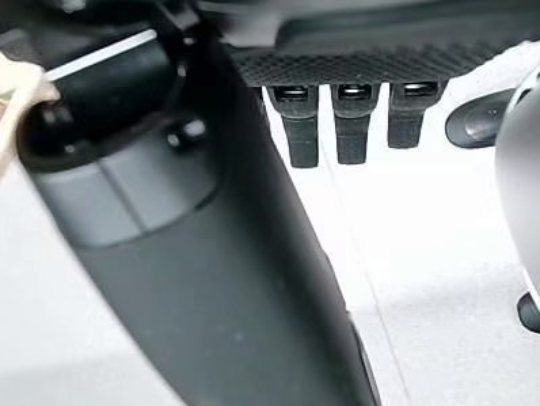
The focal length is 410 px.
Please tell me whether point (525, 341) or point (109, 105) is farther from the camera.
point (525, 341)
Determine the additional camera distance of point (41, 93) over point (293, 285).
approx. 10.5 inches
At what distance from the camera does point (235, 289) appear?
approx. 2.6 inches
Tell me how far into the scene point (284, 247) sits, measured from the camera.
approx. 2.7 inches
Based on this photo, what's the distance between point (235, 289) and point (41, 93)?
approx. 13.4 inches
